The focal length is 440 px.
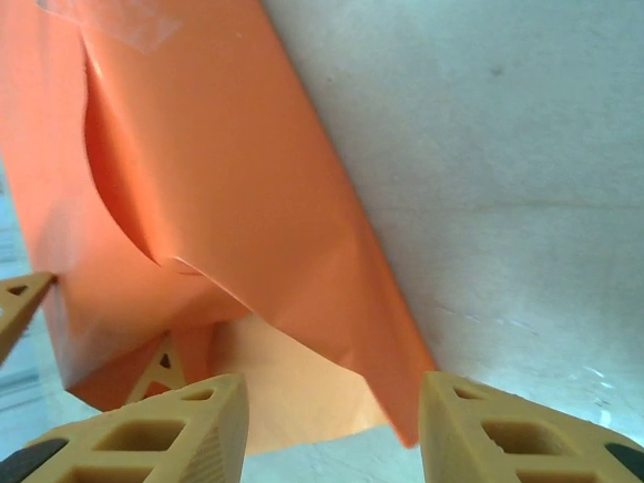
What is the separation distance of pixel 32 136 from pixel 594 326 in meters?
0.208

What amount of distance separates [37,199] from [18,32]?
0.217 feet

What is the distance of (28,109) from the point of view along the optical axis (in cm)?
17.6

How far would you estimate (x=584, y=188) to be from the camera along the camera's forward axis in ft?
0.329

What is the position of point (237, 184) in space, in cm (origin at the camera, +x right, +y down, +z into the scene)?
(-2.3, -1.6, 11.9)

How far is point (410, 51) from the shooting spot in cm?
12.8

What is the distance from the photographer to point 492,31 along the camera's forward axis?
0.110 m

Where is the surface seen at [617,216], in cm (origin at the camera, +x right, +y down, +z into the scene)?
(6.7, -0.6, 9.6)

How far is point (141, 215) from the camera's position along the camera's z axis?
11.6 centimetres

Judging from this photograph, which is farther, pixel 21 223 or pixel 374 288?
pixel 21 223

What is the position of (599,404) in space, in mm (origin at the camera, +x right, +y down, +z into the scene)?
(68, 40, 105)

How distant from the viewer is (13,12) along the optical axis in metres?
0.171

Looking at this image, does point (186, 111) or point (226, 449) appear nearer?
point (226, 449)

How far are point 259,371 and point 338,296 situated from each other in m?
0.105

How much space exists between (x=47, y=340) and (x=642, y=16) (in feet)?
2.101

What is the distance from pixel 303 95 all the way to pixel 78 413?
19.26 inches

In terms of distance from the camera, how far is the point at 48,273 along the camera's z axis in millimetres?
183

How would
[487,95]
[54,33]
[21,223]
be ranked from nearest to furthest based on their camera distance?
[487,95] → [54,33] → [21,223]

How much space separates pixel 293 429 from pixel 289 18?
0.172 meters

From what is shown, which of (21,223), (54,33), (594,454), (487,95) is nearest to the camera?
(594,454)

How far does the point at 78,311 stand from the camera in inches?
6.81

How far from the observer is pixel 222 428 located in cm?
7.7

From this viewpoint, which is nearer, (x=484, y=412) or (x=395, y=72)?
(x=484, y=412)
